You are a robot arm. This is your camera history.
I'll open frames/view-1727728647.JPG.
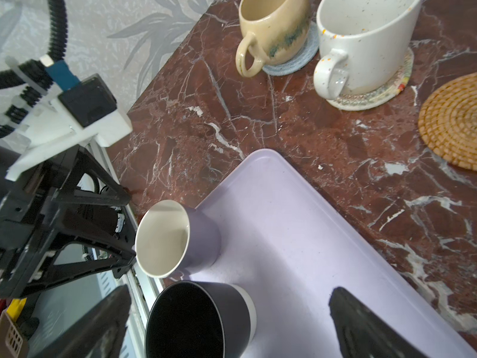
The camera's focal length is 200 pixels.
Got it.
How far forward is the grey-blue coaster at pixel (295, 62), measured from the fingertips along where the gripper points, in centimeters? ~31.8 centimetres
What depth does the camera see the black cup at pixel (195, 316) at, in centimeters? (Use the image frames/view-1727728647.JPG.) ~24.9 centimetres
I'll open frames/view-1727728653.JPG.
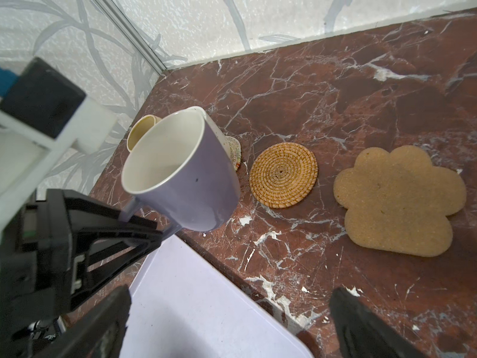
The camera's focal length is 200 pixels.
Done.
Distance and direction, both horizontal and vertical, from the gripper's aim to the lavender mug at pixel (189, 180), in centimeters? Left: 2.6 centimetres / up: 1.9 centimetres
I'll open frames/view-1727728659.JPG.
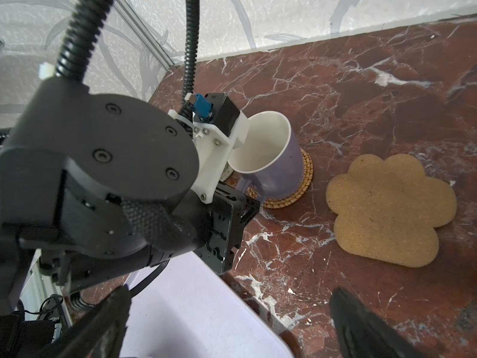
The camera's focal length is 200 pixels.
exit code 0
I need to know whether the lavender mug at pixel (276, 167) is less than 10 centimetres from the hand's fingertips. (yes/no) No
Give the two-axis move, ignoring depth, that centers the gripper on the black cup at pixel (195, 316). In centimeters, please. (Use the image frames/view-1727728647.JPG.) Left: 3.5 centimetres / down: 16.5 centimetres
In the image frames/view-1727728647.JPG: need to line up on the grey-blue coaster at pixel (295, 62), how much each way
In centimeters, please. Right: 11.8 centimetres / up: 10.0 centimetres
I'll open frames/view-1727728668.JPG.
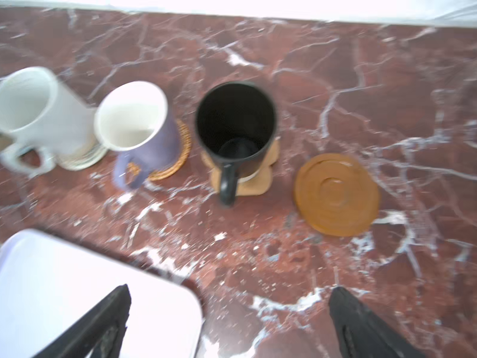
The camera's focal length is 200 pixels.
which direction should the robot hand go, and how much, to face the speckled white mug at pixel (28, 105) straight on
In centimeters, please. Left: 28.3 centimetres / up: 4.7 centimetres
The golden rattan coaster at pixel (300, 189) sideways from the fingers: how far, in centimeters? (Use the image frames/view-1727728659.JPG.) Right: 11.0 centimetres
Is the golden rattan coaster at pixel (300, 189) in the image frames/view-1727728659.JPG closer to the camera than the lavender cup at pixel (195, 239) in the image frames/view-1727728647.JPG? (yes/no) No
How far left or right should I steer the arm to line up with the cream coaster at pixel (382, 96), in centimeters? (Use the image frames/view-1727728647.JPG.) Right: 20.0 centimetres
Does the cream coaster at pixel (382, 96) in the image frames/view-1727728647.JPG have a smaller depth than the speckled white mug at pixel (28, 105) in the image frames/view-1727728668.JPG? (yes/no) Yes
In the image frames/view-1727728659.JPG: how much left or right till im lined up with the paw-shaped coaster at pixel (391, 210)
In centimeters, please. Right: 18.6 centimetres
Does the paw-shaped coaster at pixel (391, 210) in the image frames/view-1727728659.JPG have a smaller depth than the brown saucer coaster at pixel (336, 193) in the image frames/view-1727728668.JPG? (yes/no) Yes
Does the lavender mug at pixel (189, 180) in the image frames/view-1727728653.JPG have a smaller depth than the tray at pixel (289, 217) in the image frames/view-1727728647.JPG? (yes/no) Yes
